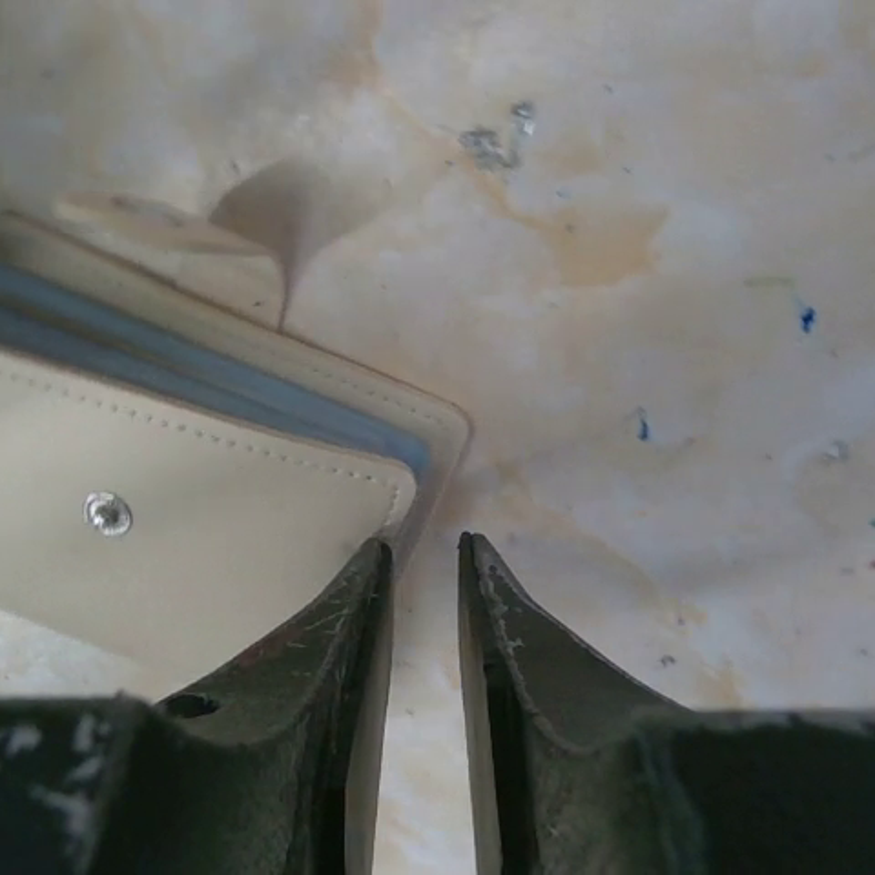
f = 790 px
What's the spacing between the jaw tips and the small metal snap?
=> Approximately 5.9 centimeters.
